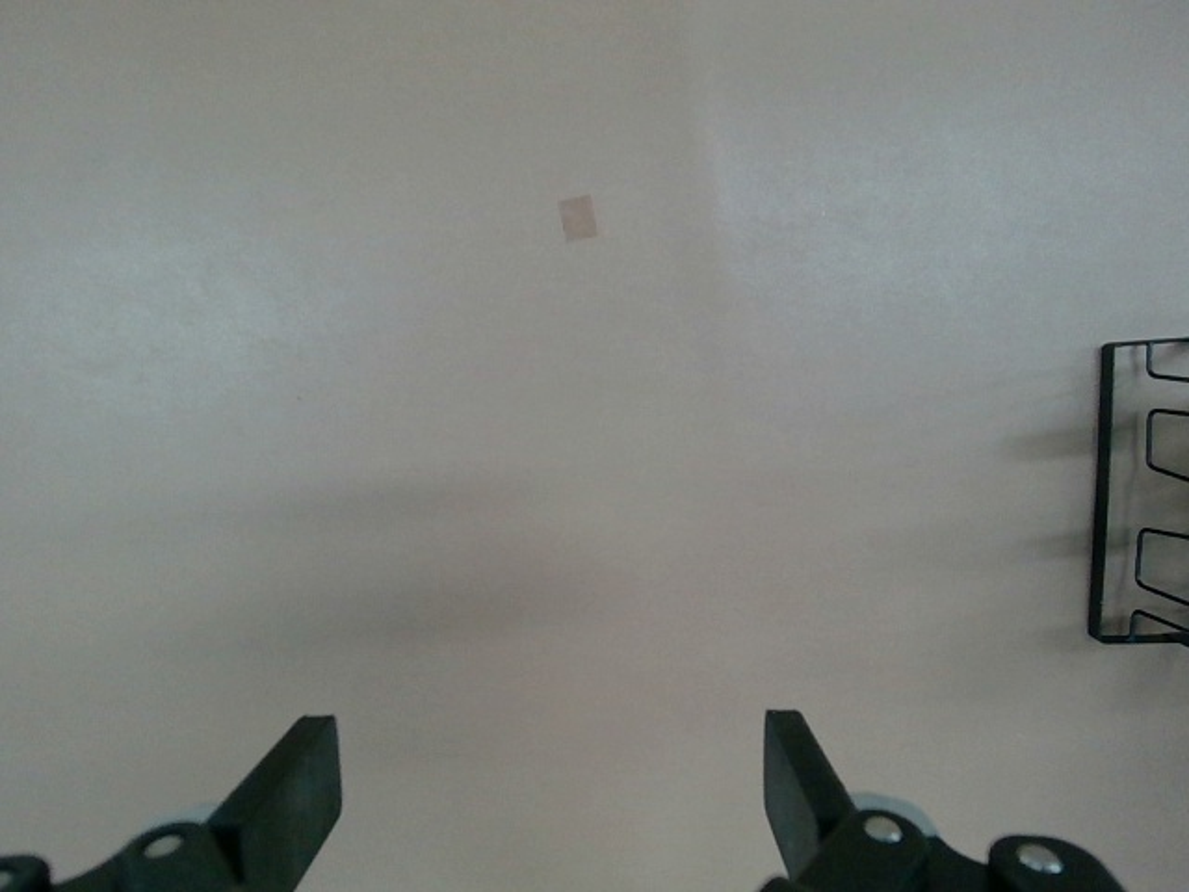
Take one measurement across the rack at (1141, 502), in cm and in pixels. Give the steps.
Real size ≈ 22.8 cm
Opposite edges: (1138, 341), (1138, 642)
Apparent size = 642 - 341 = 301 px
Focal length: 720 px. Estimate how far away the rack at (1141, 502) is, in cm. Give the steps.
Depth = focal length · real size / apparent size = 720 · 22.8 / 301 = 54.5 cm
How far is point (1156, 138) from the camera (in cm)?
49.6
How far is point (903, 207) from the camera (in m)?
0.510
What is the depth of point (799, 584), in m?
0.553
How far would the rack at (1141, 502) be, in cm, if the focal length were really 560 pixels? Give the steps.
Depth = focal length · real size / apparent size = 560 · 22.8 / 301 = 42.4 cm
